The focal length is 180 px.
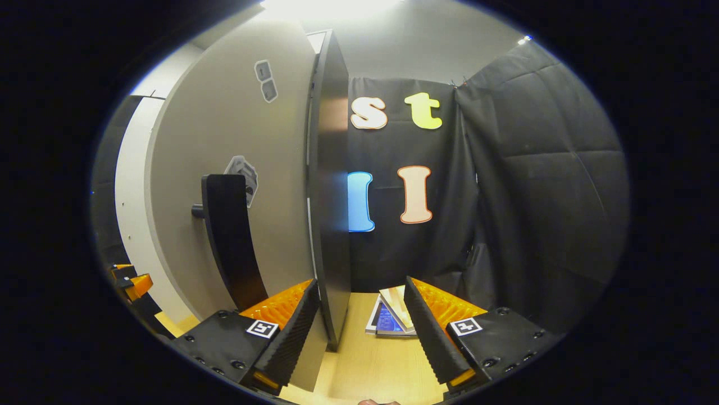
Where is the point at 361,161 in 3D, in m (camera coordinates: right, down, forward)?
(0.006, -0.233, 0.779)

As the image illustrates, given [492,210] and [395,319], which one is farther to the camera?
[492,210]

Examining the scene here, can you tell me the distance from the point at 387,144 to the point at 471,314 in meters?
0.825

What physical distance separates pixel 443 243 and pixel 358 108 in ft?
2.877

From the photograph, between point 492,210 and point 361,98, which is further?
point 361,98

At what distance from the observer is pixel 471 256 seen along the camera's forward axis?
73.1 centimetres

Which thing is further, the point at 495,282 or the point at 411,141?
the point at 411,141

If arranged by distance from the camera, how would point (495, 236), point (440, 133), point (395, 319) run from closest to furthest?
point (395, 319) → point (495, 236) → point (440, 133)

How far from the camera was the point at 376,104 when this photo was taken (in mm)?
790

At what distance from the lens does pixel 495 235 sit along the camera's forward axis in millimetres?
588

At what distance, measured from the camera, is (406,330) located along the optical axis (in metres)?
0.399

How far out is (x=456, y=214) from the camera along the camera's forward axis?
77.6cm

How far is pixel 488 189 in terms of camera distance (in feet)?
2.067

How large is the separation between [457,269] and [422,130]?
82.1cm

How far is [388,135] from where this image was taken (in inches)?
30.98

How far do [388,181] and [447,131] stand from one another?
45.0 cm

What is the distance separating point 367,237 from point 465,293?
0.618 meters

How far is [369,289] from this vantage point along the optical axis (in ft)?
2.605

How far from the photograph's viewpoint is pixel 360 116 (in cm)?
78.3

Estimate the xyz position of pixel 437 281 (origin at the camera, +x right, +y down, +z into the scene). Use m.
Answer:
(0.401, 0.440, 0.790)

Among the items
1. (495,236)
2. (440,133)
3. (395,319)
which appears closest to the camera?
(395,319)

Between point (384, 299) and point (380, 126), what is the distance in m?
0.856

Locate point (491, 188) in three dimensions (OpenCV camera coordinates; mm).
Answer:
(561, -90, 606)
